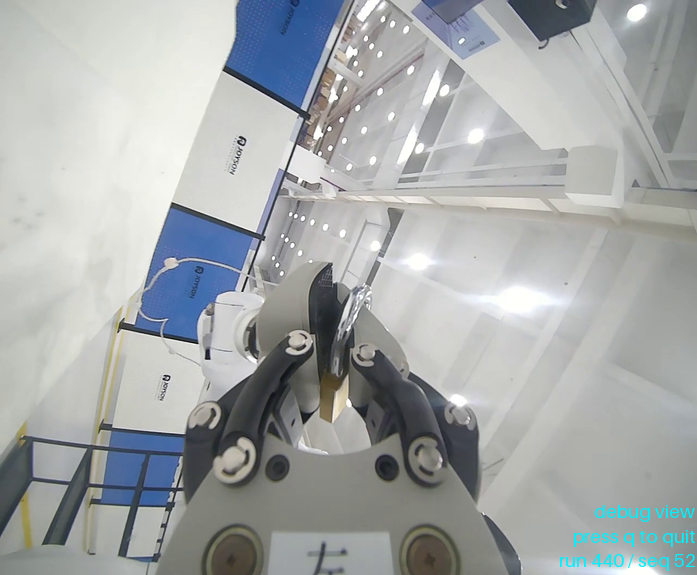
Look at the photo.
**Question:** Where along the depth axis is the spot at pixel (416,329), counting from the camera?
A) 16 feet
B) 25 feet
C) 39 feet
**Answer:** B

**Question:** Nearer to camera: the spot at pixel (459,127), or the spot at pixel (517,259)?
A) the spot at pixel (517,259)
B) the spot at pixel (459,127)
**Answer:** A

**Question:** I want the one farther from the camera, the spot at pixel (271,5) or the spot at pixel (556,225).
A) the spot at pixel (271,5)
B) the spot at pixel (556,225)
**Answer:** B

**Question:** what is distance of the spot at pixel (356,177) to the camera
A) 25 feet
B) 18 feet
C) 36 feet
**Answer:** C

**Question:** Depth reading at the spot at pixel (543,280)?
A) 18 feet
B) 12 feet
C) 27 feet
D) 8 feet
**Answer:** A

